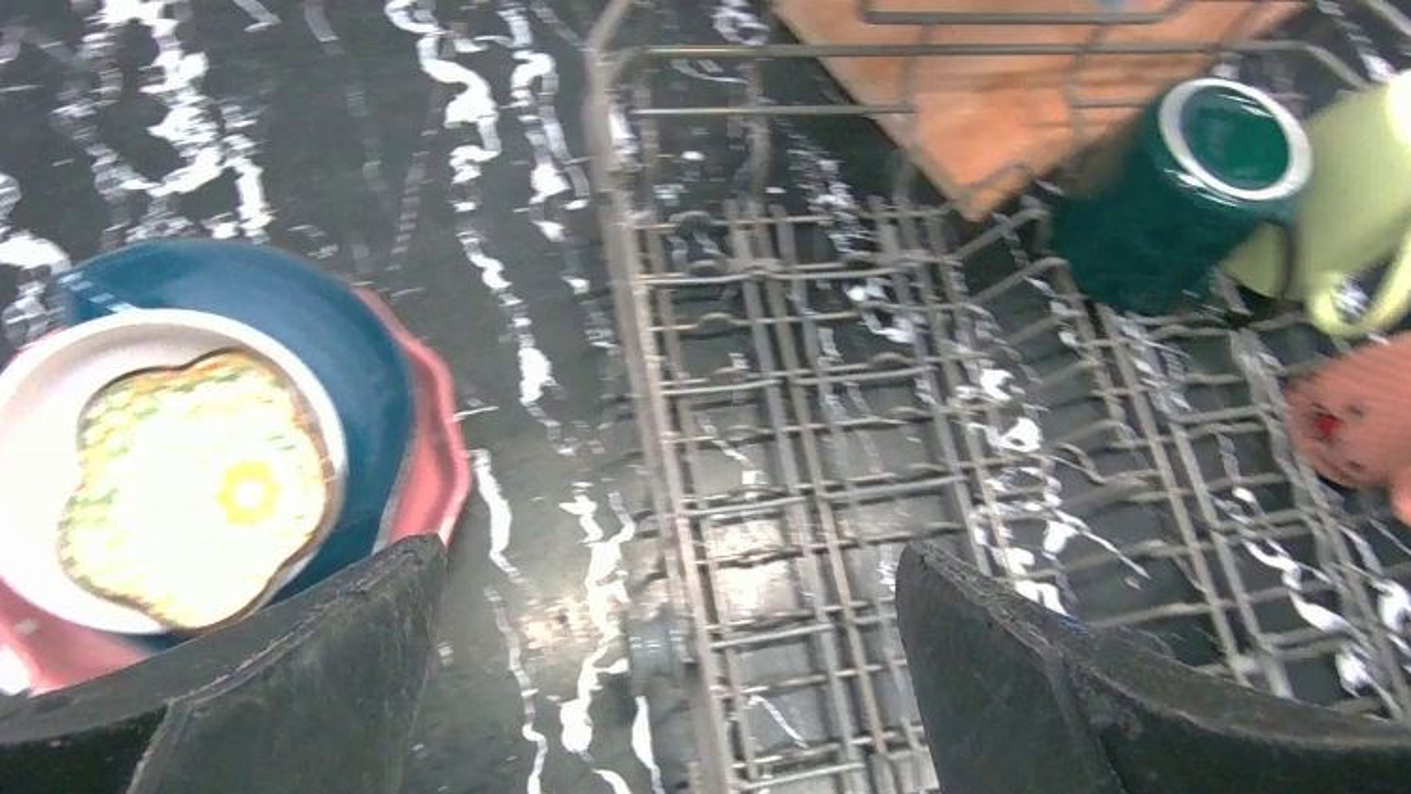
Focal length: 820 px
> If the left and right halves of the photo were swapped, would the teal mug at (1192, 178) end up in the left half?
yes
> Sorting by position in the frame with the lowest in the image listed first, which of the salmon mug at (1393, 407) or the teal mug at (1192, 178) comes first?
the salmon mug
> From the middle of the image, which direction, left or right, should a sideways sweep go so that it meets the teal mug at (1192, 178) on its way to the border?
right
